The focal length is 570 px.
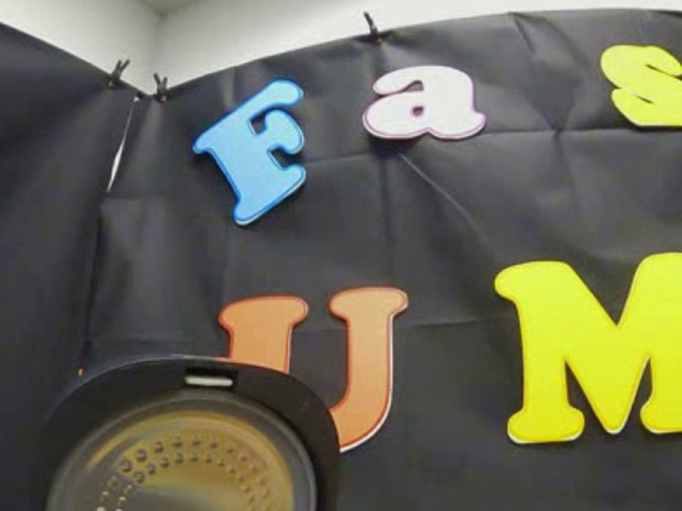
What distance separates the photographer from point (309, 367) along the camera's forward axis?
811 mm

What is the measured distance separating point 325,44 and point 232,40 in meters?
0.73

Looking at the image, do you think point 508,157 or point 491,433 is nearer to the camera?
point 491,433

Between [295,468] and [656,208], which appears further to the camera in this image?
[656,208]

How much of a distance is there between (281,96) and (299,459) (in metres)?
0.91

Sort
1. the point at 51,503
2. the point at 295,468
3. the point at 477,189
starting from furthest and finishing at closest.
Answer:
the point at 477,189 > the point at 295,468 > the point at 51,503

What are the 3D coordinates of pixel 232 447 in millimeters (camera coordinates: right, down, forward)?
(-68, 135, 322)

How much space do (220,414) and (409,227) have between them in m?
0.61

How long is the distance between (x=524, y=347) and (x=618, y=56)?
645 mm

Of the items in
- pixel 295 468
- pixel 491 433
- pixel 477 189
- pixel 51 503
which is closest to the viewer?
pixel 51 503

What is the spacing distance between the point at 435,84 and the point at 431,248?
1.240ft

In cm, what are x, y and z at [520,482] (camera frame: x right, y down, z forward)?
(24.2, 31.9, 63.6)

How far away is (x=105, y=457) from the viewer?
27.8cm

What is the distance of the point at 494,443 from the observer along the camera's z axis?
67.3 cm

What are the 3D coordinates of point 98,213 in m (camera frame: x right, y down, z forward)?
(-0.481, -0.119, 1.054)

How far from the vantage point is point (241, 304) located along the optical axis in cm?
90.7

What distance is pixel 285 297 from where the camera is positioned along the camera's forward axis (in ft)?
2.92

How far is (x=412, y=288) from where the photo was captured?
823mm

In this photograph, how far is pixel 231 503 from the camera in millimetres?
324

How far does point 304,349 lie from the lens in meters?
0.83

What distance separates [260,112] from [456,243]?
51.5 centimetres

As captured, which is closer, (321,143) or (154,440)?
(154,440)

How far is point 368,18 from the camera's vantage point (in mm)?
1106
